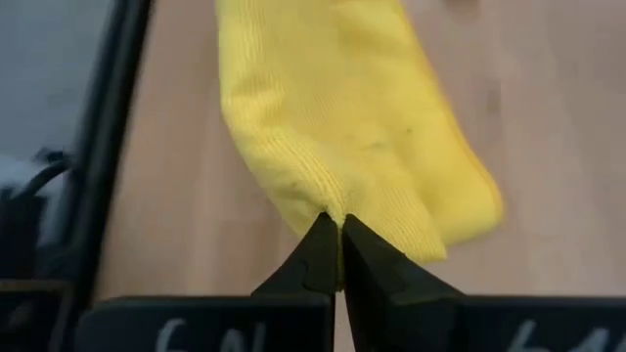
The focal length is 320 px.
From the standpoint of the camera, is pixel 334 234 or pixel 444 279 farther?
pixel 444 279

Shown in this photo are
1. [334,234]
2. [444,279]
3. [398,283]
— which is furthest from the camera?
[444,279]

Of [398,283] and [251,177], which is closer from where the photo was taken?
[398,283]

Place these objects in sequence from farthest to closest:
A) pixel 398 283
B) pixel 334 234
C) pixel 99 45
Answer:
pixel 99 45, pixel 334 234, pixel 398 283

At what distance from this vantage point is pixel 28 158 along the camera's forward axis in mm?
188

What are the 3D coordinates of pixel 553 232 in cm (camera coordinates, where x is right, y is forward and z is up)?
(13.9, 18.3, -3.2)

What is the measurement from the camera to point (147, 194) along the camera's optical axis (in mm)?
183

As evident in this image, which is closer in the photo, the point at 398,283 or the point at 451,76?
the point at 398,283

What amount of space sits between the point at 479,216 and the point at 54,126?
25.5 centimetres

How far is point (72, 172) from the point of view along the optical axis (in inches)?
7.15

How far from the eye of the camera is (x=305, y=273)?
0.065 meters

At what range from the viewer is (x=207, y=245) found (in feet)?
0.575

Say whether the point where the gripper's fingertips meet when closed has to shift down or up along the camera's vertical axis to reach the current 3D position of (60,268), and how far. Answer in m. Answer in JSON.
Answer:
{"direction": "down", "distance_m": 0.028}

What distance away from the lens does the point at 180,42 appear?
216 millimetres

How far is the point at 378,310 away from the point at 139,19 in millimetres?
249

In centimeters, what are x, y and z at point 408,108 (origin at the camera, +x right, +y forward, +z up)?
(5.4, 18.3, 3.9)

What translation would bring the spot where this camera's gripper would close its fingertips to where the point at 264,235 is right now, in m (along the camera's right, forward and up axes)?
(-0.038, 0.069, -0.014)

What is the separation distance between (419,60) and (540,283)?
14.5 cm

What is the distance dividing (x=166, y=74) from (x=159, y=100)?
0.019m

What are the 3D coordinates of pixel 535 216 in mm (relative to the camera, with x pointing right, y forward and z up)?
(131, 186, -24)

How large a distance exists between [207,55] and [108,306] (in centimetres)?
20.8

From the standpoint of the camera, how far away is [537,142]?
0.657ft

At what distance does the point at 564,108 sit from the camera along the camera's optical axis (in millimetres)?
209

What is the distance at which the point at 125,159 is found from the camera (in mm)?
190

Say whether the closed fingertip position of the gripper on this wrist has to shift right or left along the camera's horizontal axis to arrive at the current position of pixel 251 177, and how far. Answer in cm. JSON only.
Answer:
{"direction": "left", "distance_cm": 4.7}

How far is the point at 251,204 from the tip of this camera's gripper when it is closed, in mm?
87

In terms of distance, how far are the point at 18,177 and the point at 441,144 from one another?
0.809 feet
